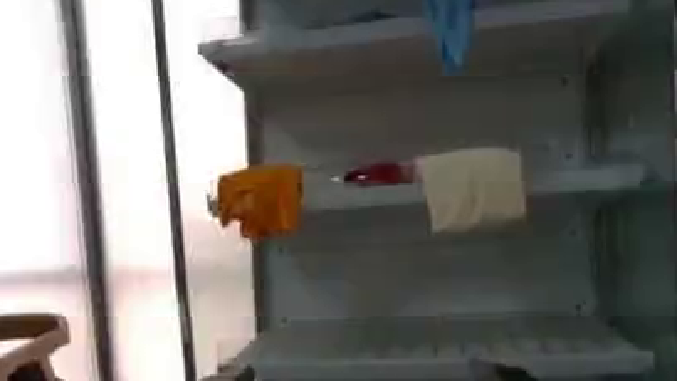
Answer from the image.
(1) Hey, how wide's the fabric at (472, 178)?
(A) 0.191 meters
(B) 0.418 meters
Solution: (A)
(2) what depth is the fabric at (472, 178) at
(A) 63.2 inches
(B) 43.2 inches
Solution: (B)
